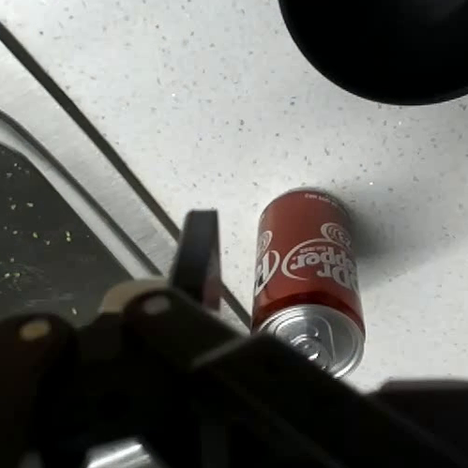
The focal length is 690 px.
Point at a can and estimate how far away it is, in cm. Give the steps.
Location: (309, 293)
Edges: (255, 282), (357, 282)
Span in pixels = 357 − 255 = 102 px
Physical span ≈ 5.4 cm
Depth = focal length × physical span / span in pixels = 690 × 5.4 / 102 = 36.5 cm
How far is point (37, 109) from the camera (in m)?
0.388
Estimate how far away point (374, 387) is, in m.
0.499
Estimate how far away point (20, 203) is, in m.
0.540
